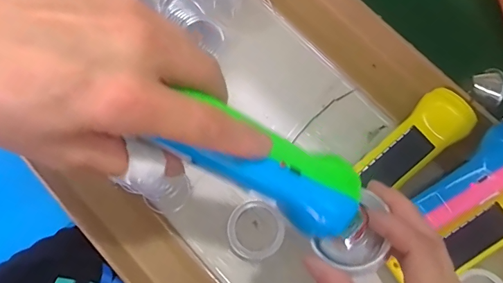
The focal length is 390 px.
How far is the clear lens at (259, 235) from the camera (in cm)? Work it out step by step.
Edges: (255, 199), (255, 263)
True size ≈ 6.2 cm
Size in pixels = 263 - 199 = 64 px
Depth = focal length * true size / size in pixels = 390 * 6.2 / 64 = 37.8 cm
